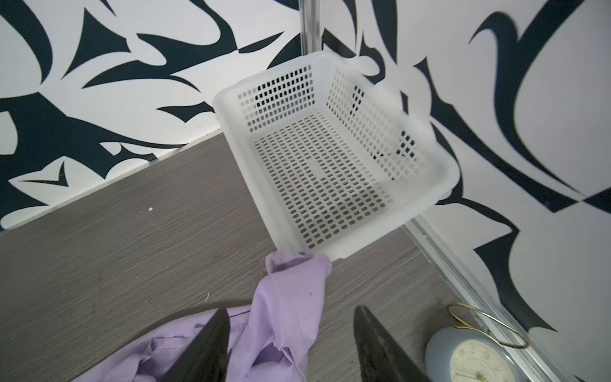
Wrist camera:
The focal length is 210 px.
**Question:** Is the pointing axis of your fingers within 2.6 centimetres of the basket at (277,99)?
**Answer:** no

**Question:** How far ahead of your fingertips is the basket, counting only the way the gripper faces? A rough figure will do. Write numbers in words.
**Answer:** forty-two centimetres

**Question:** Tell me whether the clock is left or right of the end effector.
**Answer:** right

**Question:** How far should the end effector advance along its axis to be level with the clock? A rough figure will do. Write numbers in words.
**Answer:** seven centimetres

